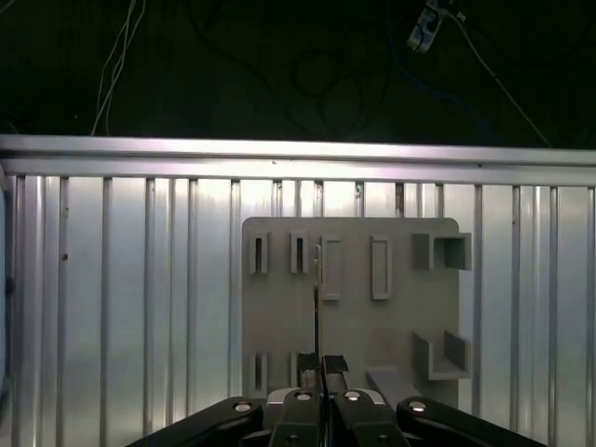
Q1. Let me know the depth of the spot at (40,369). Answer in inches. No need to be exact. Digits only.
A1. 13

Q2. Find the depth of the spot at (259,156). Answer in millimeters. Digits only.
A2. 354

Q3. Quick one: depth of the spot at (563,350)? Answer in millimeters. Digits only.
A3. 367

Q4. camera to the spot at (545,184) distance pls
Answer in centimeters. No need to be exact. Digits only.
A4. 37

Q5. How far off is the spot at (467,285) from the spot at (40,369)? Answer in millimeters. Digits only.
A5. 415

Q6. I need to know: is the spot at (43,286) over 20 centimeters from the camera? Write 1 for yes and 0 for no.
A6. 1

